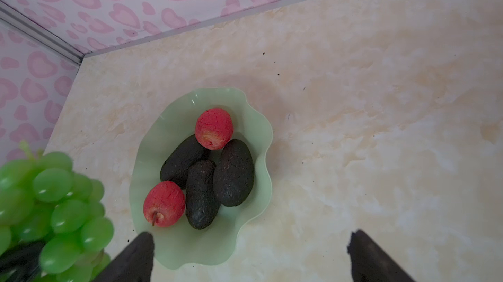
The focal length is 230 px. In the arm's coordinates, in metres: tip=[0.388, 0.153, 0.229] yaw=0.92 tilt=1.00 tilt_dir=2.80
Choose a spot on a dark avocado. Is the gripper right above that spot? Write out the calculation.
Dark avocado: at (201, 211)
Spot straight below the gripper: (326, 237)
Gap right in the image: about -0.149 m
Gap up in the image: about 0.030 m
Image right, in the arm's axes = (cos(yaw), sin(yaw)) = (cos(0.92), sin(0.92)) = (0.606, 0.796)
Image up, in the arm's axes = (-sin(yaw), cos(yaw)) = (-0.796, 0.606)
Move = gap right * image right + gap up * image up = -0.149 * (0.606, 0.796) + 0.030 * (-0.796, 0.606) = (-0.114, -0.100) m
Goal = tip + move = (0.388, 0.153) + (-0.114, -0.100) = (0.274, 0.053) m
Length of the move = sqrt((-0.114)^2 + (-0.100)^2) = 0.152 m
Lined up (within 0.02 m)? 0.152 >= 0.02, so no
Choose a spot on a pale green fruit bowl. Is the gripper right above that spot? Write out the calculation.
Pale green fruit bowl: at (183, 244)
Spot straight below the gripper: (326, 237)
Gap right in the image: about -0.175 m
Gap up in the image: about -0.006 m
Image right, in the arm's axes = (cos(yaw), sin(yaw)) = (cos(0.92), sin(0.92)) = (0.606, 0.796)
Image up, in the arm's axes = (-sin(yaw), cos(yaw)) = (-0.796, 0.606)
Move = gap right * image right + gap up * image up = -0.175 * (0.606, 0.796) + (-0.006) * (-0.796, 0.606) = (-0.101, -0.143) m
Goal = tip + move = (0.388, 0.153) + (-0.101, -0.143) = (0.287, 0.010) m
Length of the move = sqrt((-0.101)^2 + (-0.143)^2) = 0.175 m
Lined up (within 0.02 m)? 0.175 >= 0.02, so no
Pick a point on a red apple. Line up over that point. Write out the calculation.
Red apple: at (164, 204)
Spot straight below the gripper: (326, 237)
Gap right in the image: about -0.183 m
Gap up in the image: about 0.037 m
Image right, in the arm's axes = (cos(yaw), sin(yaw)) = (cos(0.92), sin(0.92)) = (0.606, 0.796)
Image up, in the arm's axes = (-sin(yaw), cos(yaw)) = (-0.796, 0.606)
Move = gap right * image right + gap up * image up = -0.183 * (0.606, 0.796) + 0.037 * (-0.796, 0.606) = (-0.140, -0.123) m
Goal = tip + move = (0.388, 0.153) + (-0.140, -0.123) = (0.248, 0.030) m
Length of the move = sqrt((-0.140)^2 + (-0.123)^2) = 0.186 m
Already lined up (within 0.02 m)? 0.186 >= 0.02, so no
